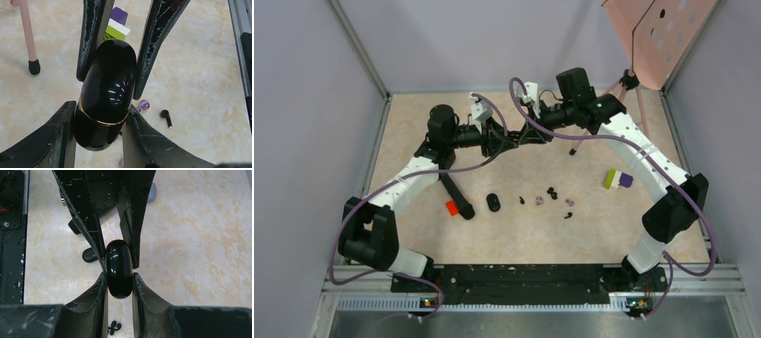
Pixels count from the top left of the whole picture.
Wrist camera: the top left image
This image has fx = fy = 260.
Operator: How much is the width of the charging case @ (105,90)?
Robot: 2.2 cm
Operator: Work out how long the charging case @ (105,90) is.
Robot: 5.5 cm
